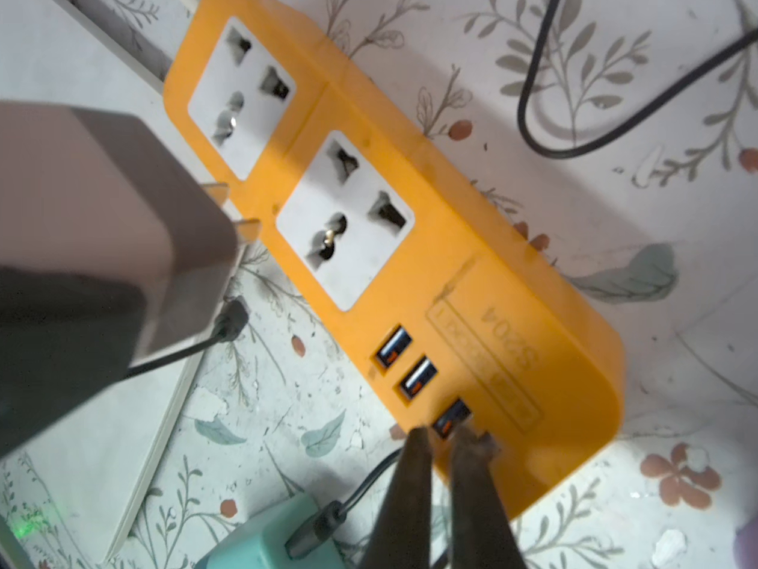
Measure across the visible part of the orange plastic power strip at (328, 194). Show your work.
Physical span ≈ 15.5 cm
Endpoints: (183, 41), (583, 461)
Span in pixels = sqrt((583 - 183)^2 + (461 - 41)^2) = 580 px
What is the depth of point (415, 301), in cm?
10.1
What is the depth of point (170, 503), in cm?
19.5
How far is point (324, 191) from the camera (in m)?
0.110
